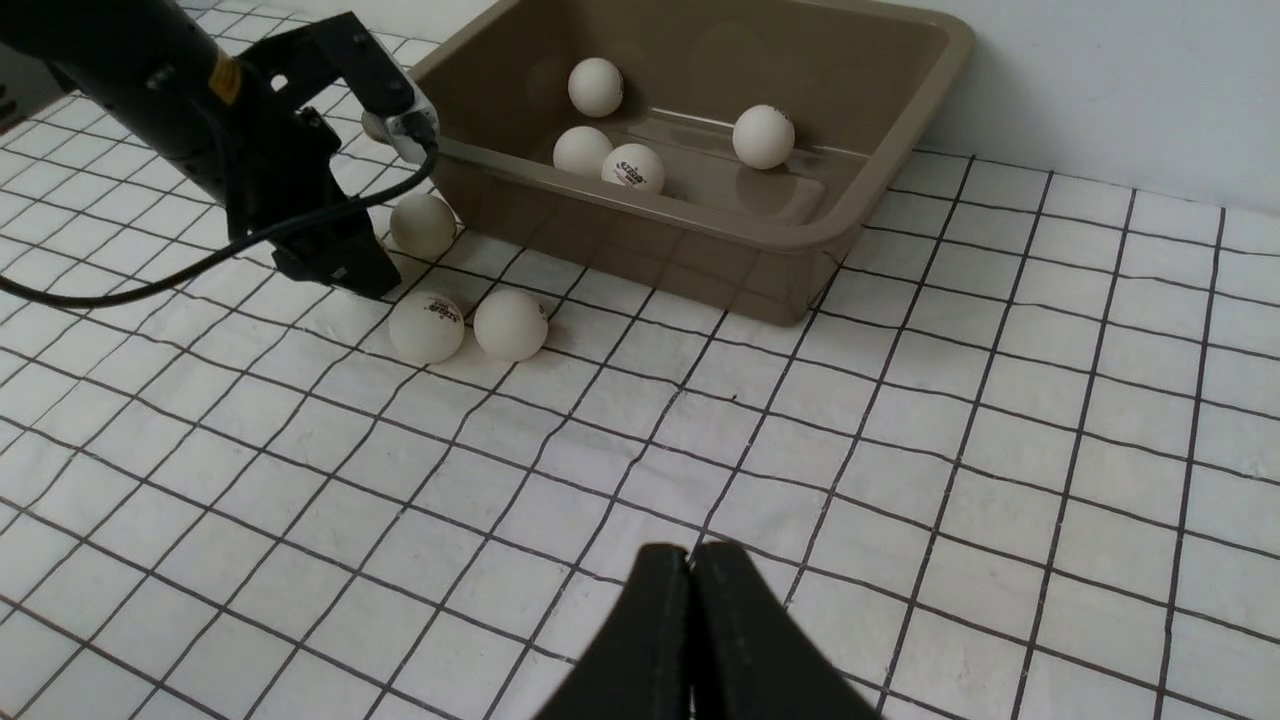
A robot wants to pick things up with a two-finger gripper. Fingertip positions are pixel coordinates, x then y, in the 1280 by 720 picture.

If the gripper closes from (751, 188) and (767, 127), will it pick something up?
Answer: No

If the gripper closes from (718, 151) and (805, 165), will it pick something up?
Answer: Yes

